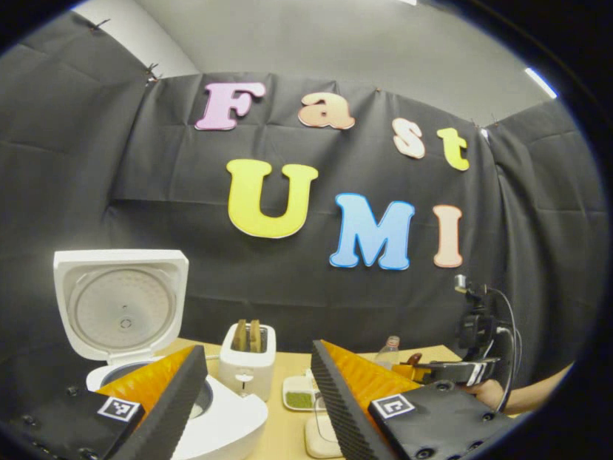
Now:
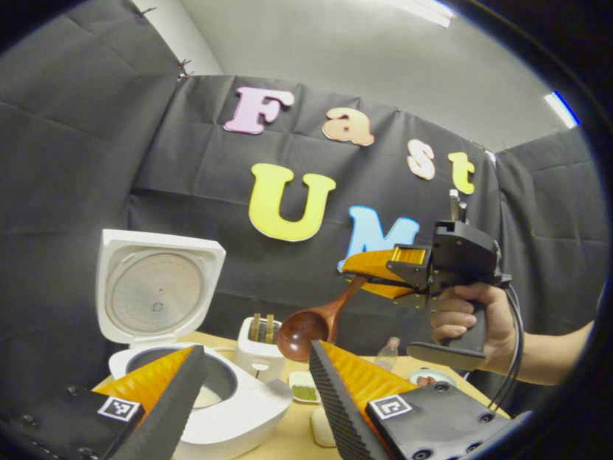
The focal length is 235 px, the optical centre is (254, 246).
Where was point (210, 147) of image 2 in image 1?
[182, 149]
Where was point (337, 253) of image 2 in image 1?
[327, 246]
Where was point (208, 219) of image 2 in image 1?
[186, 224]
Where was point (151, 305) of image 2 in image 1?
[119, 322]
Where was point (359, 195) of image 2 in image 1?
[345, 182]
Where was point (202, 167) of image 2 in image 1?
[176, 170]
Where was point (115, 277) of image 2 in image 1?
[74, 299]
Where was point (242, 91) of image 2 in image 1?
[210, 88]
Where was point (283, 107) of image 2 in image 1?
[255, 99]
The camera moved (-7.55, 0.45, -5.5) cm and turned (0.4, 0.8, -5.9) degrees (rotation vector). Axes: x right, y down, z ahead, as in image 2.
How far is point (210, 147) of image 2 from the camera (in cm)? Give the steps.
Same point in image 1: (182, 149)
Lens distortion: too large to triangulate
Estimated depth ≈ 98.5 cm
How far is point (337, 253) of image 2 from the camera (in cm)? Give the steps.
Same point in image 1: (327, 246)
Lens distortion: small
With the camera's turn undone = (327, 246) rotated by (-0.4, -0.8, 5.9) degrees = (323, 255)
Disparity in x = 323 − 337 = -14 px
Pixels from centre = 323 − 254 = 69 px
Depth = (focal length × move right − pixels from centre × move ahead) ÷ disparity = (235 × (-7.55) − 69 × (-5.5)) ÷ (-14) = (-1774.25 − (-379.5)) ÷ (-14) = -1394.75 ÷ (-14) = 99.6 cm
